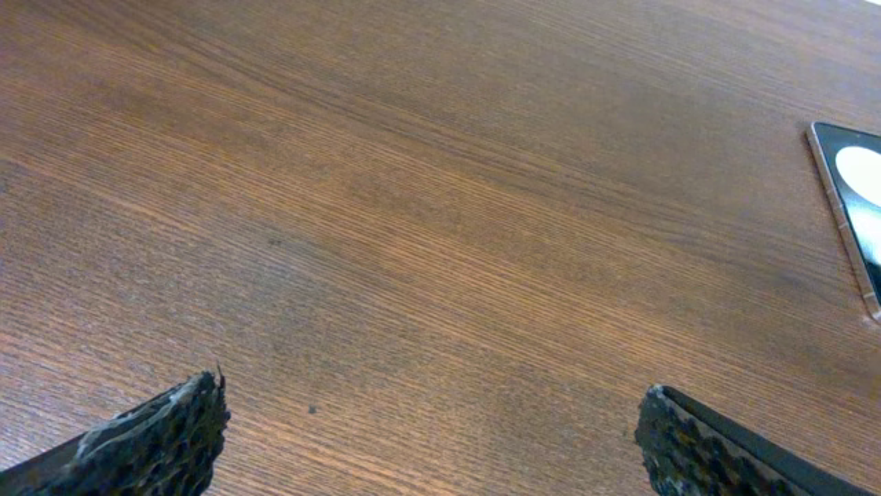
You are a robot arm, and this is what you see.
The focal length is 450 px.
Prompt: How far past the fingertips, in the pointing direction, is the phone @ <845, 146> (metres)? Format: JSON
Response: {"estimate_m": 0.260}

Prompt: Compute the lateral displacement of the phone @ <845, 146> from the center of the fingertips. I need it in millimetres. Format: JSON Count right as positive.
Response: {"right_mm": 302}

